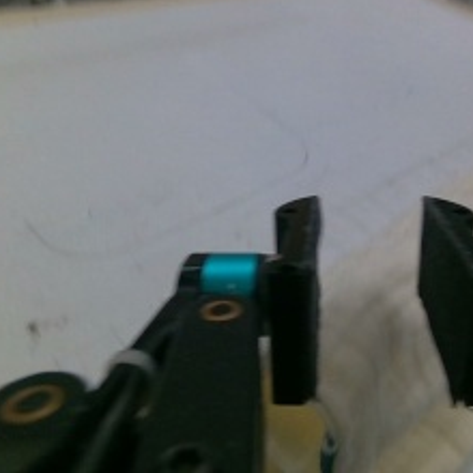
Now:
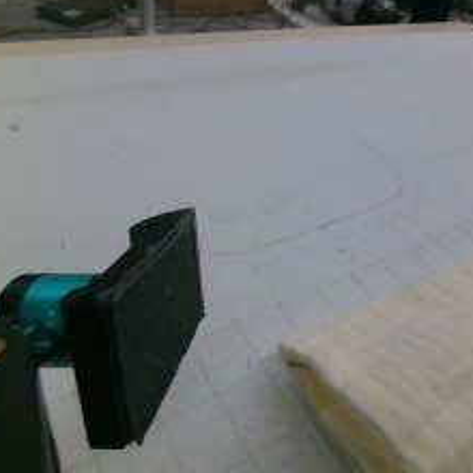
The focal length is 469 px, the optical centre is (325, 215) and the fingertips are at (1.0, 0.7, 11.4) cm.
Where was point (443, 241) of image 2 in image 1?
[350, 212]
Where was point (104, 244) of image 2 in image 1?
out of view
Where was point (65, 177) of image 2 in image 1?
out of view
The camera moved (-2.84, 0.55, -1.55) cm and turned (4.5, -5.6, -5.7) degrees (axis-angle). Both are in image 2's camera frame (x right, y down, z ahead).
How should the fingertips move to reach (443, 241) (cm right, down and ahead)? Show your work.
In image 1: (350, 212)
Lens distortion: small
Corrected for the turn = (350, 212) rotated by (-4.5, 5.6, 5.7) degrees = (395, 254)
Disparity in x = 395 - 443 = -48 px
Pixels from centre = 395 - 325 = 70 px
Depth = (focal length * move right - pixels from centre * move ahead) / disparity = (469 * (-2.84) - 70 * (-1.55)) / (-48) = (-1331.96 - (-108.5)) / (-48) = -1223.46 / (-48) = 25.5 cm
Right of the camera = (x - centre x) * depth / focal length = (443 - 325) * 25.5 / 469 = 6.4 cm
Down from the camera = (y - centre y) * depth / focal length = (241 - 215) * 25.5 / 469 = 1.4 cm
From the fingertips = (right, down, depth) - fingertips = (6.4, 1.4, 25.5) - (1.0, 0.7, 11.4) = (5.4, 0.7, 14.1) cm
Would closing now pinch that exact spot? no
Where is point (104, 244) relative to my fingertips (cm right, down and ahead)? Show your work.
In image 1: out of view, so can't triangulate
Estimated depth: about 20.4 cm
Right of the camera = (x - centre x) * depth / focal length = (104 - 325) * 20.4 / 469 = -9.6 cm
Down from the camera = (y - centre y) * depth / focal length = (244 - 215) * 20.4 / 469 = 1.3 cm
From the fingertips = (right, down, depth) - fingertips = (-9.6, 1.3, 20.4) - (1.0, 0.7, 11.4) = (-10.6, 0.6, 9.0) cm
Would closing now pinch that exact spot? no
